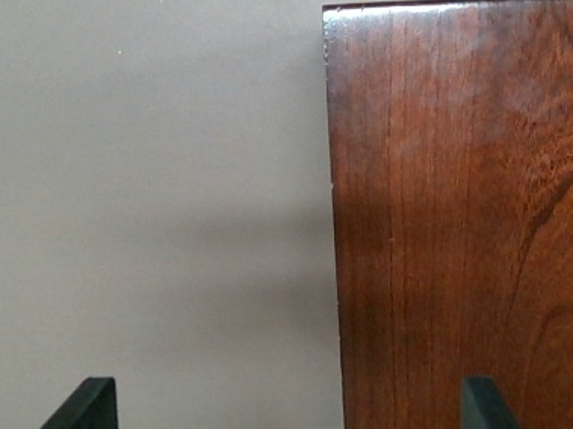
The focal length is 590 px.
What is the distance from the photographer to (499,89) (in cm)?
35.1

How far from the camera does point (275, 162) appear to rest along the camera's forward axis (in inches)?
22.93

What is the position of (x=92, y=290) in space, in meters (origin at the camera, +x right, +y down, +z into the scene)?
(-0.199, 0.078, 0.626)

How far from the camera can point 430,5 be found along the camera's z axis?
34.4 centimetres

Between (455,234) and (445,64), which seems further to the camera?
(455,234)

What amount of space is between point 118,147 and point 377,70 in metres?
0.324

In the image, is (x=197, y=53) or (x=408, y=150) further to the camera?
(x=197, y=53)

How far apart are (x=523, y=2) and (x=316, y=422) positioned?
0.481m

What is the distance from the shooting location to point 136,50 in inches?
22.23

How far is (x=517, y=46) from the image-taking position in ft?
1.130

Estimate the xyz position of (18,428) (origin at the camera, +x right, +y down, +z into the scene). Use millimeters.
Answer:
(-286, 229, 666)

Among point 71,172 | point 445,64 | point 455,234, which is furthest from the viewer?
point 71,172

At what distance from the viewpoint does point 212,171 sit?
588 mm

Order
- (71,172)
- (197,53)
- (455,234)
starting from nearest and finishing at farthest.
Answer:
1. (455,234)
2. (197,53)
3. (71,172)

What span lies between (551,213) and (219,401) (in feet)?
1.373

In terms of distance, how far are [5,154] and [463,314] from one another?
46.7cm

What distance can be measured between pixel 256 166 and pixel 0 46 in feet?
0.894

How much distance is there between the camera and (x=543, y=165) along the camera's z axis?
1.184ft

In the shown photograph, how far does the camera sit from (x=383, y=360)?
39.9 cm

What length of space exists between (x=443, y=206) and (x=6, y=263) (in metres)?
0.466

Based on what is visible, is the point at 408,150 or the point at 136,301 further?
the point at 136,301

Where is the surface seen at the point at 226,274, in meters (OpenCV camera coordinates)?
(-0.061, 0.060, 0.613)

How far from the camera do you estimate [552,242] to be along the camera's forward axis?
37.3cm
